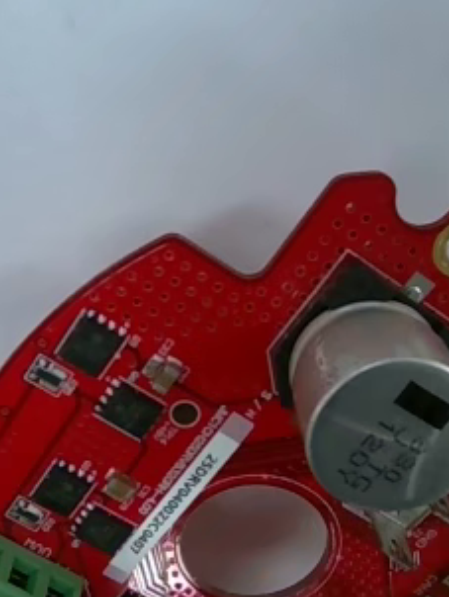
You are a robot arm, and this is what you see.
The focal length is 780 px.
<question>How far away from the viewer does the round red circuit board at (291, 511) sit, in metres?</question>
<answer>0.105 metres</answer>
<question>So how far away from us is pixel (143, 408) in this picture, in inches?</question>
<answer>3.9 inches</answer>
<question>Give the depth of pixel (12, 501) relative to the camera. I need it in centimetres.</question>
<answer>10.0 centimetres</answer>
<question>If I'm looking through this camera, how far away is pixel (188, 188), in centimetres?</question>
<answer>10.1 centimetres</answer>
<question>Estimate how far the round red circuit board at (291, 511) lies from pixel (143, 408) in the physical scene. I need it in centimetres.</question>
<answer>2.5 centimetres</answer>
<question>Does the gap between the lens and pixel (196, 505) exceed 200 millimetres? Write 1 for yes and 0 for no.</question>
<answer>0</answer>
